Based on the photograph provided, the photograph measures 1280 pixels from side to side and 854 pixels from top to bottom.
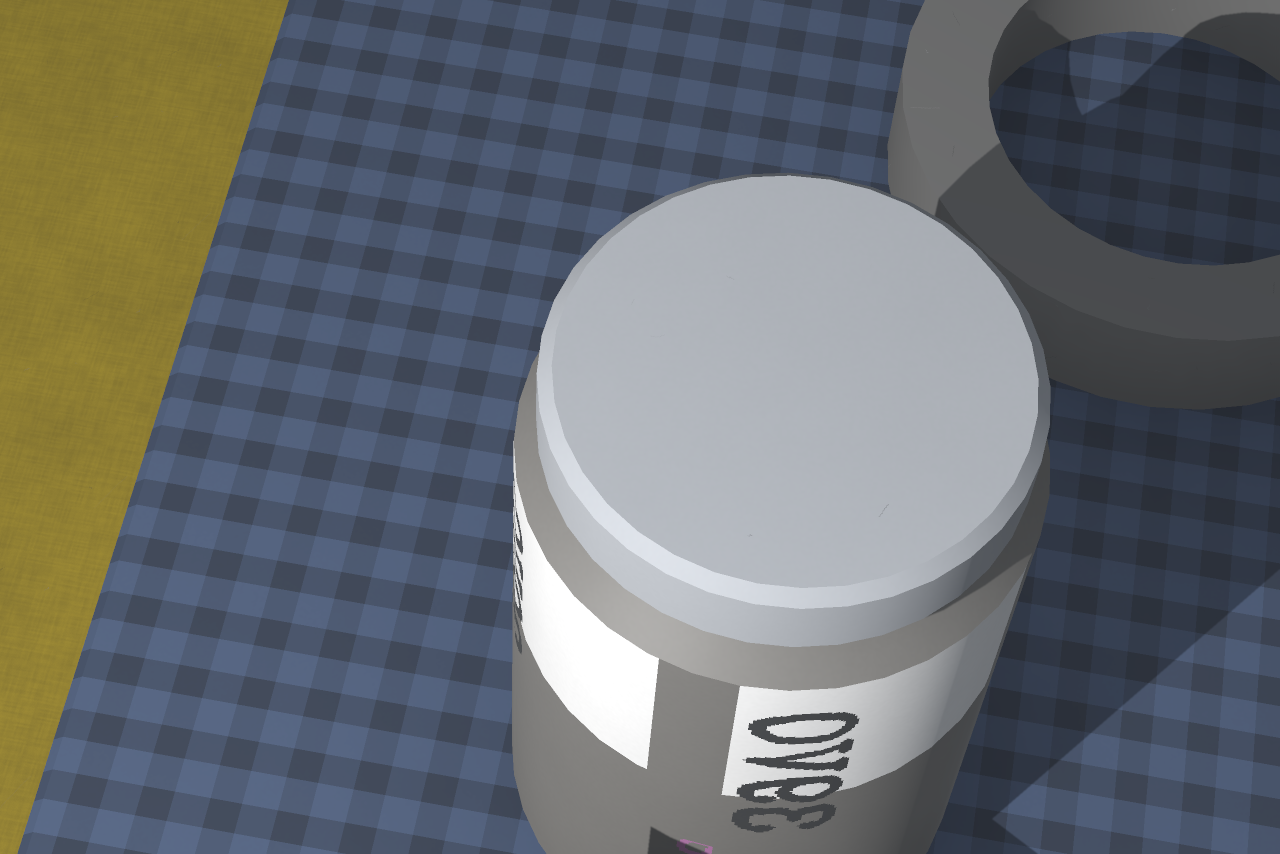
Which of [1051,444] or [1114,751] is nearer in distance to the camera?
[1114,751]

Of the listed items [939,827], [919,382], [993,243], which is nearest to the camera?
[919,382]

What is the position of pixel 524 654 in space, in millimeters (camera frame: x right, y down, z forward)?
(-18, 35, 416)

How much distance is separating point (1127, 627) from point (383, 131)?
0.582 feet

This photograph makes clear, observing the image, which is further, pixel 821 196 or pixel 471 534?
pixel 471 534

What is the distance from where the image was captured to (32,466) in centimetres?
156.0

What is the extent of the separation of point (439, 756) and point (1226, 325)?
0.16m

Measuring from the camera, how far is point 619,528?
35.8 centimetres

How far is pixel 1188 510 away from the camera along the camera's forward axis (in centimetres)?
50.8

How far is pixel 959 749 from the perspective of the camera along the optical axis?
0.42 m

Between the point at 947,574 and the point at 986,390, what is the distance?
0.03 m

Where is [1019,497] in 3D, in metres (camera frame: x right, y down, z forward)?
(0.051, 0.009, 0.364)

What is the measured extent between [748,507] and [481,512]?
0.489 ft

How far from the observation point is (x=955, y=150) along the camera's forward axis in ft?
1.71

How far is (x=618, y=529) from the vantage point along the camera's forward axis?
0.36 m

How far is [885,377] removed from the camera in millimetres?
371

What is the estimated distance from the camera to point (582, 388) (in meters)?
0.37

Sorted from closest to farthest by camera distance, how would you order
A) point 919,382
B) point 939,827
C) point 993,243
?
point 919,382 < point 939,827 < point 993,243

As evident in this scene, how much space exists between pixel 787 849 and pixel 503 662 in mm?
87

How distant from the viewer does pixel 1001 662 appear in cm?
49.0

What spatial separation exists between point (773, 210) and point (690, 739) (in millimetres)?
76

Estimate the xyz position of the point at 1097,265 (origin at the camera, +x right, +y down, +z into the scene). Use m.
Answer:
(0.085, -0.030, 0.507)

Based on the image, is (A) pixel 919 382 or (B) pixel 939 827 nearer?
(A) pixel 919 382
